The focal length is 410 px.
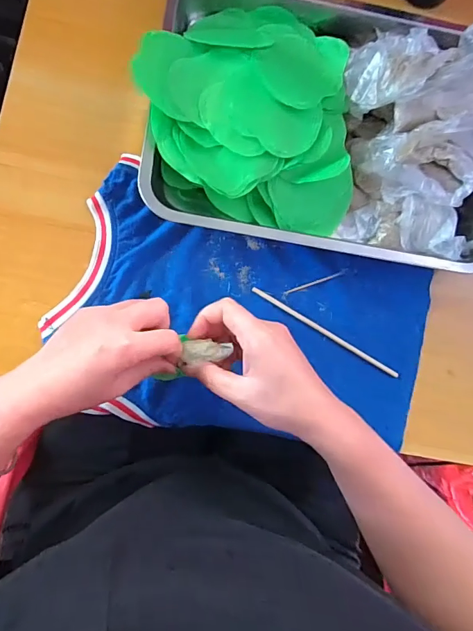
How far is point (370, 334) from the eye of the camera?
0.440m

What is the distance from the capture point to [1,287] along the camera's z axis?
0.360 metres

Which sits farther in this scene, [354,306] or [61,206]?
[354,306]

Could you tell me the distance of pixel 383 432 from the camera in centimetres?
44.0

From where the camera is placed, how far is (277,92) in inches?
14.90

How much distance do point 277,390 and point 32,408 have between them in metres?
0.172

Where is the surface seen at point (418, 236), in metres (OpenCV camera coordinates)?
(0.176, -0.082, 0.431)

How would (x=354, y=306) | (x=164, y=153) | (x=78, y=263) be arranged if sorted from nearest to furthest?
(x=164, y=153), (x=78, y=263), (x=354, y=306)

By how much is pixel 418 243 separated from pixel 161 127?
0.895ft

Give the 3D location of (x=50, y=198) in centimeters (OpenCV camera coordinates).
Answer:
(-18.8, -11.9, 38.6)

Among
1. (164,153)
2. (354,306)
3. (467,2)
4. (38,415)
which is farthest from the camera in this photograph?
(467,2)

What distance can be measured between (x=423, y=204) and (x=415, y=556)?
0.308 metres

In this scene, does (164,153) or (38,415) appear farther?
(164,153)

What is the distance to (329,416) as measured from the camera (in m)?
0.305

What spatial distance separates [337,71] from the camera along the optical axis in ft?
1.409

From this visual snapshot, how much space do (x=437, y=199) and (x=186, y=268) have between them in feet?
0.844

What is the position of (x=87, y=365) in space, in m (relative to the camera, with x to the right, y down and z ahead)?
(-0.104, 0.033, 0.275)

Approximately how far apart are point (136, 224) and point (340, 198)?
20.8 centimetres

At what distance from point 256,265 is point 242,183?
8.5 centimetres

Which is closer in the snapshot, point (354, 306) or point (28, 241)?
point (28, 241)

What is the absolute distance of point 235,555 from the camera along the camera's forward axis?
0.779 feet

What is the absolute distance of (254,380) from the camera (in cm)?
30.9

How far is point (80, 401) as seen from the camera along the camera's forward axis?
287 millimetres
